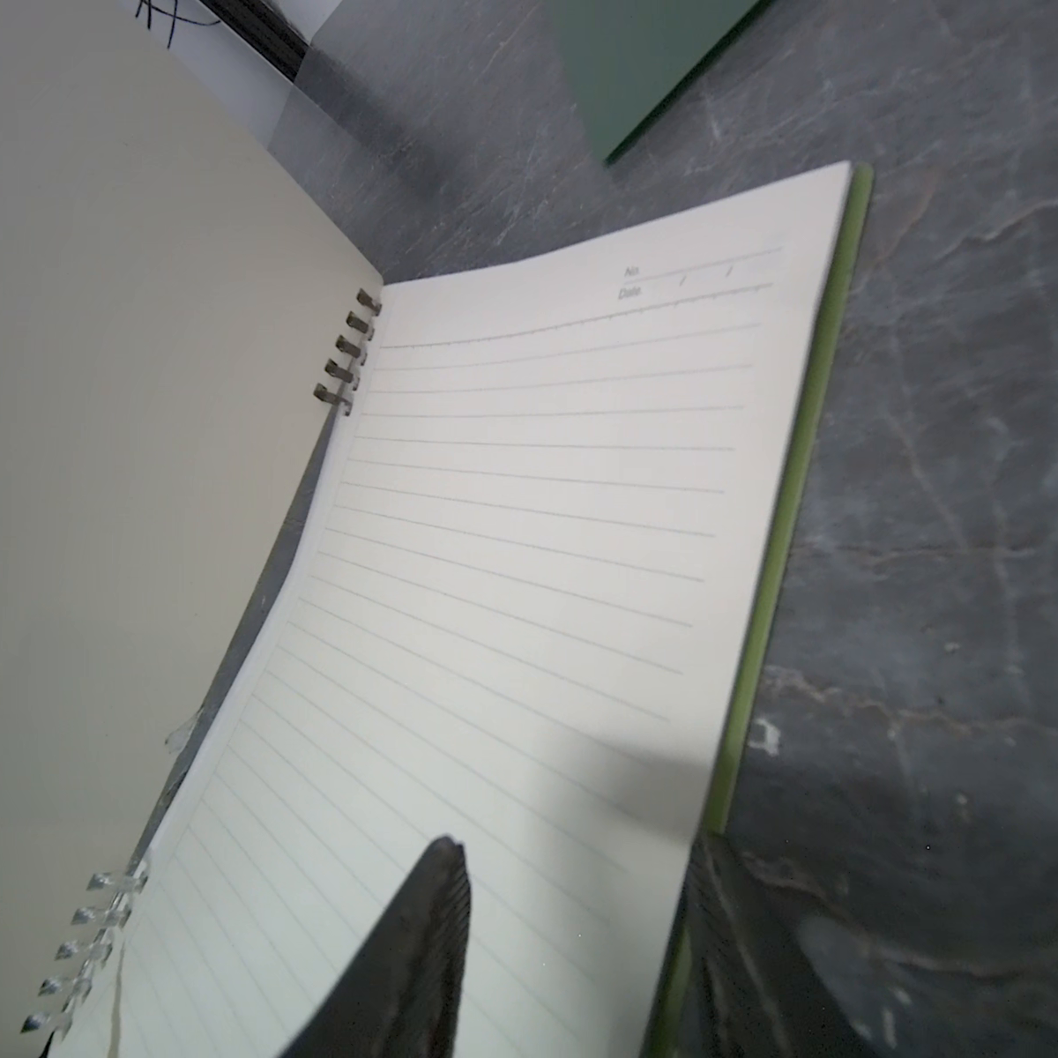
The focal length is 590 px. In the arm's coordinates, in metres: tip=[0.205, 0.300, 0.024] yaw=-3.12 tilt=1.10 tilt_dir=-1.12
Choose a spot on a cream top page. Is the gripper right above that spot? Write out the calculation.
Cream top page: pixel (486, 677)
Going straight down, the gripper lands at: (635, 865)
Offset right in the image ≈ -0.038 m
Offset up in the image ≈ 0.037 m
Image right, in the arm's axes = (cos(yaw), sin(yaw)) = (cos(-3.12), sin(-3.12)) = (-1.000, -0.022)
Image up, in the arm's axes = (-sin(yaw), cos(yaw)) = (0.022, -1.000)
Move = offset right × image right + offset up × image up = -0.038 × (-1.000, -0.022) + 0.037 × (0.022, -1.000) = (0.039, -0.036) m
Goal = tip + move = (0.205, 0.300) + (0.039, -0.036) = (0.244, 0.264) m
Length of the move = √(0.039² + (-0.036)²) = 0.053 m
Lined up (within 0.02 m)? 0.053 ≥ 0.02, so no
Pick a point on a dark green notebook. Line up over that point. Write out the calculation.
Dark green notebook: pixel (633, 46)
Going straight down, the gripper lands at: (635, 865)
Offset right in the image ≈ 0.017 m
Offset up in the image ≈ 0.216 m
Image right, in the arm's axes = (cos(yaw), sin(yaw)) = (cos(-3.12), sin(-3.12)) = (-1.000, -0.022)
Image up, in the arm's axes = (-sin(yaw), cos(yaw)) = (0.022, -1.000)
Move = offset right × image right + offset up × image up = 0.017 × (-1.000, -0.022) + 0.216 × (0.022, -1.000) = (-0.012, -0.216) m
Goal = tip + move = (0.205, 0.300) + (-0.012, -0.216) = (0.193, 0.084) m
Length of the move = √((-0.012)² + (-0.216)²) = 0.216 m
Lined up already (within 0.02 m)? 0.216 ≥ 0.02, so no
